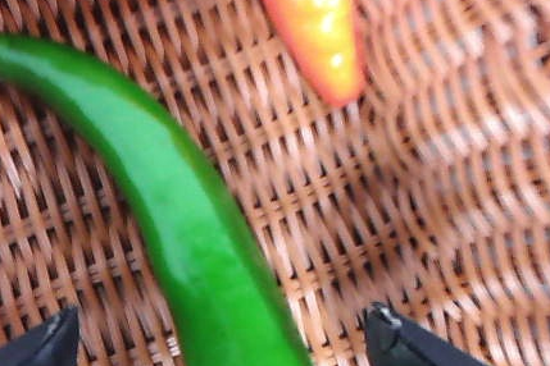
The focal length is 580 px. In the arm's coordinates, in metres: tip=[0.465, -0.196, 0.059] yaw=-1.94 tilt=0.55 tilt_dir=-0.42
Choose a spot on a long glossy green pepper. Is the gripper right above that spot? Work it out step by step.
Long glossy green pepper: at (204, 270)
Going straight down, the gripper lands at: (224, 324)
Error right in the picture ≈ -0.005 m
Error up in the picture ≈ 0.013 m
Picture right, in the arm's axes = (cos(yaw), sin(yaw)) = (cos(-1.94), sin(-1.94)) = (-0.361, -0.933)
Picture up, in the arm's axes = (-sin(yaw), cos(yaw)) = (0.933, -0.361)
Move = error right × picture right + error up × picture up = -0.005 × (-0.361, -0.933) + 0.013 × (0.933, -0.361) = (0.014, 0.000) m
Goal = tip + move = (0.465, -0.196) + (0.014, 0.000) = (0.479, -0.196) m
Length of the move = √(0.014² + 0.000²) = 0.014 m
Lined up (within 0.02 m)? 0.014 < 0.02, so yes
